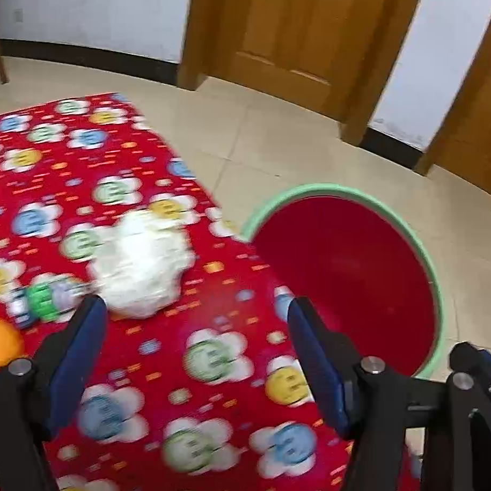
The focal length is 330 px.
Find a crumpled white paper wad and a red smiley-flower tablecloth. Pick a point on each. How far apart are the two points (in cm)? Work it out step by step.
Crumpled white paper wad: pixel (144, 260), depth ≈ 18.1 cm
Red smiley-flower tablecloth: pixel (152, 375), depth ≈ 17.6 cm
Offset in the image plane ≈ 6.9 cm
Depth offset = 18.1 - 17.6 = 0.5 cm
Total distance = √(offset in the image plane² + depth offset²) = √(6.9² + 0.5²) = 6.9 cm
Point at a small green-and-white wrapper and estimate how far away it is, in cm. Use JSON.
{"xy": [47, 298], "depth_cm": 18.4}
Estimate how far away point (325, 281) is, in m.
0.455
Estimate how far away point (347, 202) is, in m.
0.361
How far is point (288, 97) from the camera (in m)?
1.693
